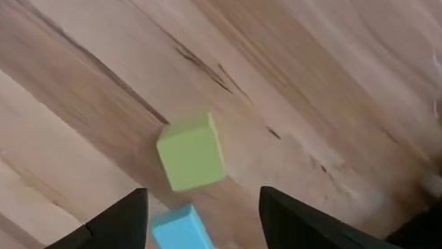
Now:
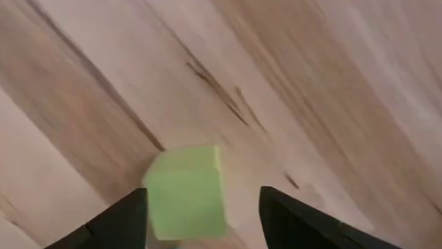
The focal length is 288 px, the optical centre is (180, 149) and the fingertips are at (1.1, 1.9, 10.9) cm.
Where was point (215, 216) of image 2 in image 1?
[216, 169]
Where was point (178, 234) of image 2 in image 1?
[189, 186]
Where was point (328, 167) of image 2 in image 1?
[301, 117]
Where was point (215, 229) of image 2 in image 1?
[218, 178]
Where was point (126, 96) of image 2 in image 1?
[131, 83]
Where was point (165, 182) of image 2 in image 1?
[172, 149]
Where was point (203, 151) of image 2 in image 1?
[199, 120]
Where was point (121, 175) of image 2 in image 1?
[136, 150]
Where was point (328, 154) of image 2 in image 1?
[299, 107]
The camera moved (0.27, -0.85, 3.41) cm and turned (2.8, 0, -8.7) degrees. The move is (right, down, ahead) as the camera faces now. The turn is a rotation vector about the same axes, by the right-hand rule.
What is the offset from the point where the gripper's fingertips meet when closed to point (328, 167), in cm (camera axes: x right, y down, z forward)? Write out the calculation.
Same point in image 1: (301, 117)
Lens distortion: small
With the camera's turn undone = (301, 117) rotated by (-2.8, 0, 8.7) degrees = (303, 150)
Parallax in x = 303 - 328 = -25 px
Pixels from centre = 303 - 180 = 123 px
Depth = (focal length * move right - pixels from centre * move ahead) / parallax = (288 * 0.27 - 123 * 3.41) / (-25) = (77.76 - 419.43) / (-25) = -341.67 / (-25) = 13.7 cm
Right of the camera = (x - centre x) * depth / focal length = (328 - 180) * 13.7 / 288 = 7.0 cm
Down from the camera = (y - centre y) * depth / focal length = (167 - 149) * 13.7 / 288 = 0.9 cm
Offset = (right, down, depth) - fingertips = (7.0, 0.9, 13.7) - (1.1, 1.9, 10.9) = (5.9, -1.0, 2.8) cm
Is that point where the fingertips would close? no
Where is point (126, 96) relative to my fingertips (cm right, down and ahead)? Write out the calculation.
Same point in image 1: (131, 83)
Lens distortion: small
With the camera's turn undone = (131, 83) rotated by (-2.8, 0, 8.7) degrees = (141, 91)
Parallax in x = 141 - 126 = 15 px
Pixels from centre = 141 - 180 = -39 px
Depth = (focal length * move right - pixels from centre * move ahead) / parallax = (288 * 0.27 - (-39) * 3.41) / 15 = (77.76 - (-132.99)) / 15 = 210.75 / 15 = 14.1 cm
Right of the camera = (x - centre x) * depth / focal length = (126 - 180) * 14.1 / 288 = -2.6 cm
Down from the camera = (y - centre y) * depth / focal length = (96 - 149) * 14.1 / 288 = -2.6 cm
Offset = (right, down, depth) - fingertips = (-2.6, -2.6, 14.1) - (1.1, 1.9, 10.9) = (-3.7, -4.5, 3.2) cm
Is that point where the fingertips would close? no
